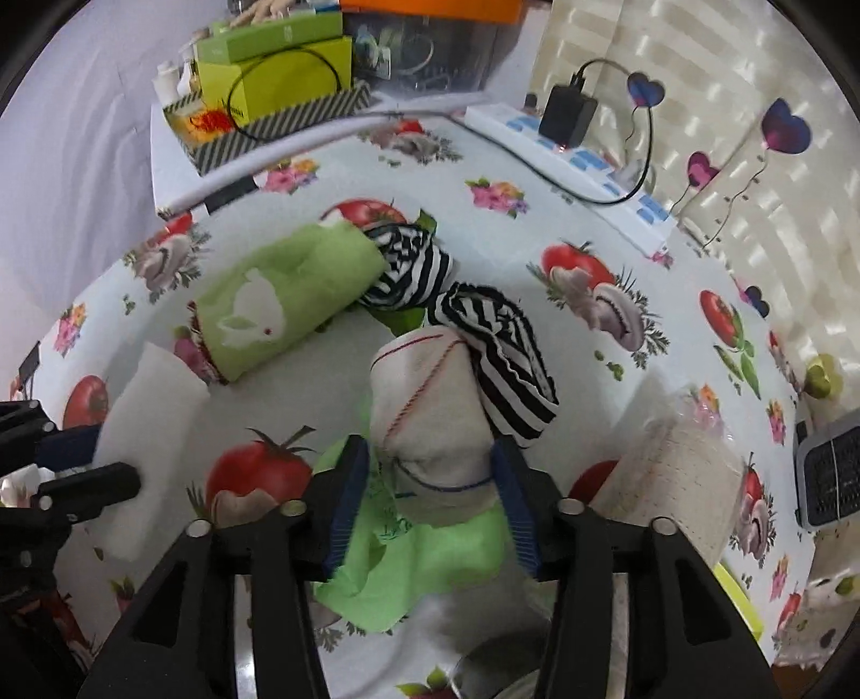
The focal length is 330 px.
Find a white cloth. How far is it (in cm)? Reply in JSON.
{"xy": [431, 435], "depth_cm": 11.0}
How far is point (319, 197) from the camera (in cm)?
23.0
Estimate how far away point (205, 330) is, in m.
0.139
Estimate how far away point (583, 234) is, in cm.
24.6
